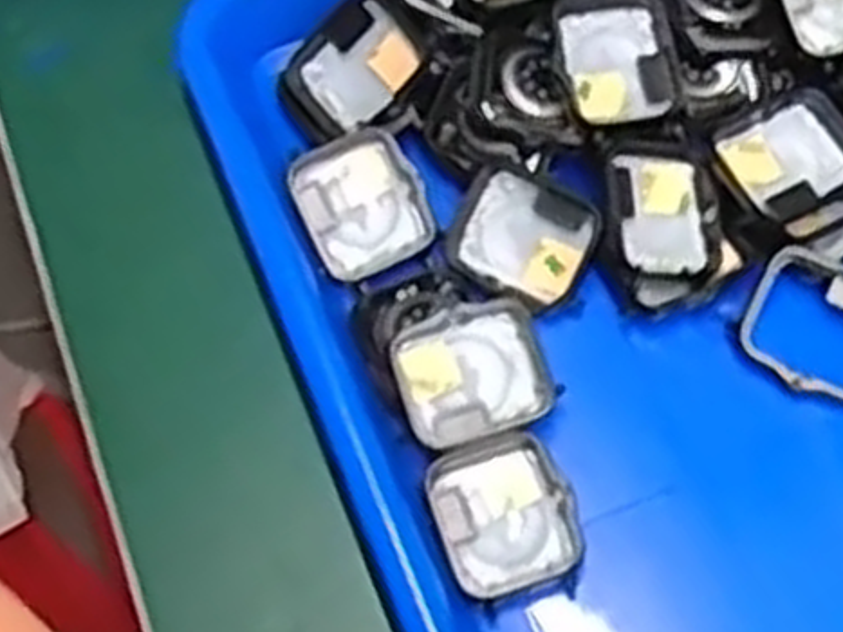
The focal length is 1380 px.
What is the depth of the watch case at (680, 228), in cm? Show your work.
Opposite edges: (666, 146), (666, 311)
Physical span ≈ 5.1 cm
Apparent span = 311 - 146 = 165 px
Depth = focal length · physical span / apparent span = 1380 · 5.1 / 165 = 42.7 cm
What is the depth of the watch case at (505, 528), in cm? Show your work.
Opposite edges: (482, 442), (532, 593)
Physical span ≈ 4.4 cm
Apparent span = √((532 - 482)² + (593 - 442)²) = 159 px
Depth = focal length · physical span / apparent span = 1380 · 4.4 / 159 = 38.2 cm
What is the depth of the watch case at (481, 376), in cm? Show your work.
Opposite edges: (397, 394), (540, 349)
Physical span ≈ 4.4 cm
Apparent span = √((540 - 397)² + (394 - 349)²) = 150 px
Depth = focal length · physical span / apparent span = 1380 · 4.4 / 150 = 40.5 cm
